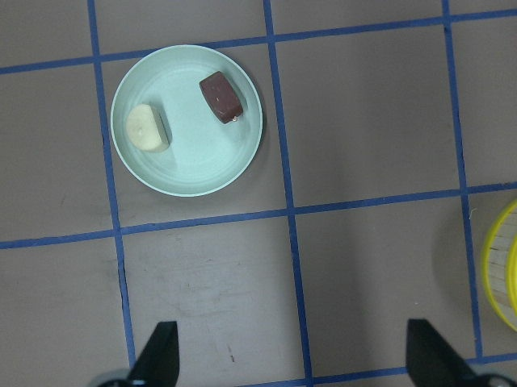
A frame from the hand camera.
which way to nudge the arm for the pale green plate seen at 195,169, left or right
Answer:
Left.
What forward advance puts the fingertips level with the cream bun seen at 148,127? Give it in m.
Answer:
0.331 meters.
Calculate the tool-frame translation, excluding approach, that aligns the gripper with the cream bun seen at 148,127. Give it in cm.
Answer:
Left by 15.7 centimeters, up by 10.9 centimeters.
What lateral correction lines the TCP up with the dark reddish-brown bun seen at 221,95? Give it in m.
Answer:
Left by 0.062 meters.
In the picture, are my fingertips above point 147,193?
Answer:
No.
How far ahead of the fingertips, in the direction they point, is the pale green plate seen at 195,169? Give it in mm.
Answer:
361 millimeters.
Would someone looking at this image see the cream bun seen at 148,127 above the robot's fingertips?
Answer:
Yes.
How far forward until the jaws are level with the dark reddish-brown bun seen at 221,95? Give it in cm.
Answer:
32.8 centimeters.
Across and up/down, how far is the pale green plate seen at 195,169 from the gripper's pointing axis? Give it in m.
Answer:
Left by 0.103 meters, up by 0.054 meters.
